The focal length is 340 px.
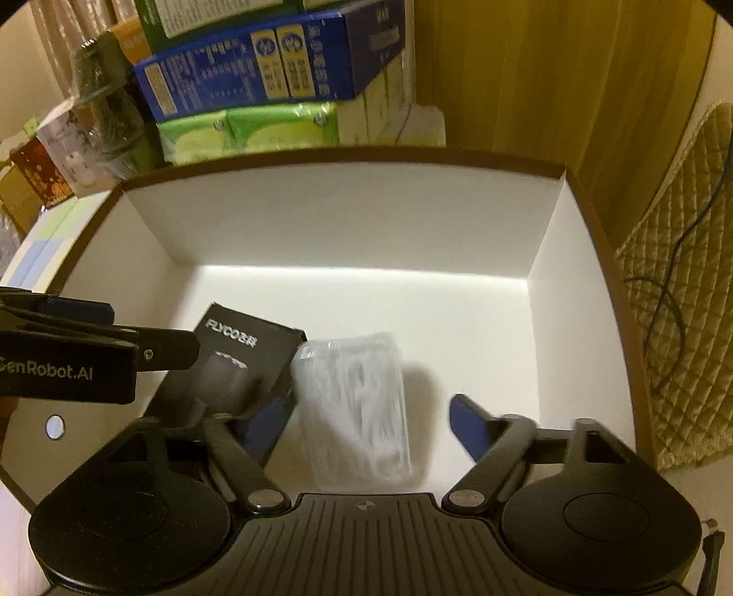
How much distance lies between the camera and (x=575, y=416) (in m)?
0.15

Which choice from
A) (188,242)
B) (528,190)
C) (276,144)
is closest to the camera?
(528,190)

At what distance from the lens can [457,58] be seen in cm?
37.0

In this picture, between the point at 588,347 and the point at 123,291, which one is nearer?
the point at 588,347

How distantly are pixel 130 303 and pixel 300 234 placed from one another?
0.16 metres

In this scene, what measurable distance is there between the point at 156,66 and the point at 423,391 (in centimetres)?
43.4

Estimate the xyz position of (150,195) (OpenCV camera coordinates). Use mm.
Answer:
(-175, -100, 228)

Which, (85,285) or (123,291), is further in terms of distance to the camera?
(123,291)

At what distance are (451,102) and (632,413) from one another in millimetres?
495

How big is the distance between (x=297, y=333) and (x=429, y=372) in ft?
0.31

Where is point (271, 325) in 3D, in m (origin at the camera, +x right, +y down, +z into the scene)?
(-0.058, 0.005, 0.212)

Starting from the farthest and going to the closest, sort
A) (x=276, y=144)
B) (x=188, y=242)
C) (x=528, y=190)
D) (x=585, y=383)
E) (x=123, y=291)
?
(x=276, y=144) → (x=188, y=242) → (x=123, y=291) → (x=528, y=190) → (x=585, y=383)

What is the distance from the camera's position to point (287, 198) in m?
0.23

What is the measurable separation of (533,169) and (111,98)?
0.50 metres

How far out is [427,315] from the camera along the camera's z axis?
0.26m

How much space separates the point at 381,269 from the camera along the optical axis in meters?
0.28

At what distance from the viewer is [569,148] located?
454 mm

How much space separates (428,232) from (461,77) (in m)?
0.34

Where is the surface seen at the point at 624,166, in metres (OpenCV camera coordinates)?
(0.474, -0.274, 0.445)

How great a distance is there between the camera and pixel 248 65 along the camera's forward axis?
0.25 m

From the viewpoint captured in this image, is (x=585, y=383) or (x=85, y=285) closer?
(x=585, y=383)

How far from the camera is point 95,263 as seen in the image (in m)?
0.20

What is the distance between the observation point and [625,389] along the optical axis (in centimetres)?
10.8
